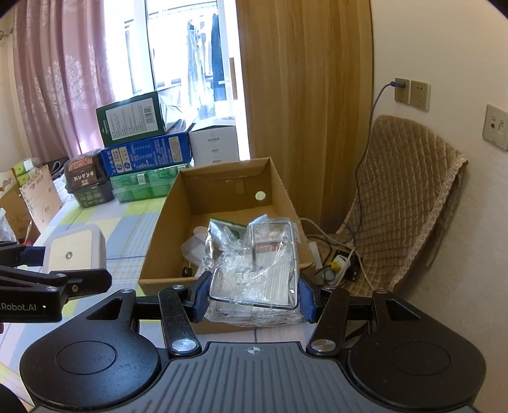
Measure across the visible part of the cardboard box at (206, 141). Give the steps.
True span ≈ 12.9 cm
Edge pixels: (190, 144), (237, 137)
Apparent span = √((237 - 190)² + (144 - 137)²) = 48 px
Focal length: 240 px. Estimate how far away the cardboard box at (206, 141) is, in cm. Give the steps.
Distance from the camera = focal length × true span / apparent span = 240 × 12.9 / 48 = 64.5 cm
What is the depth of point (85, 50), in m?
1.011
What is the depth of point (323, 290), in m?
0.097
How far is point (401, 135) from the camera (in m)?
0.591
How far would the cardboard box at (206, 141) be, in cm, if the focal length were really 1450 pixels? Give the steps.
Distance from the camera = focal length × true span / apparent span = 1450 × 12.9 / 48 = 389.7 cm
